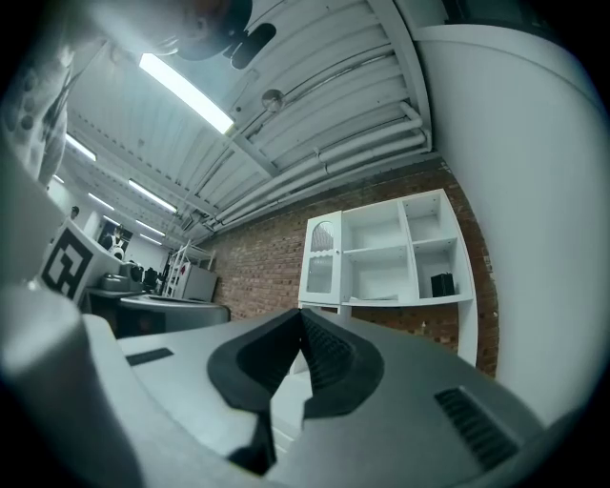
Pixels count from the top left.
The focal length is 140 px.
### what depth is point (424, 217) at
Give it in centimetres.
86.3 cm

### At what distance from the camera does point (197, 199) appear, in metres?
2.614 m

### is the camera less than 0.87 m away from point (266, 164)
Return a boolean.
False

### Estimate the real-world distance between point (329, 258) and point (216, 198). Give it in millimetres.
2756 mm

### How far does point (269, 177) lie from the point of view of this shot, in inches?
71.3 in

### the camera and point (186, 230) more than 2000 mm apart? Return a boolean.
True

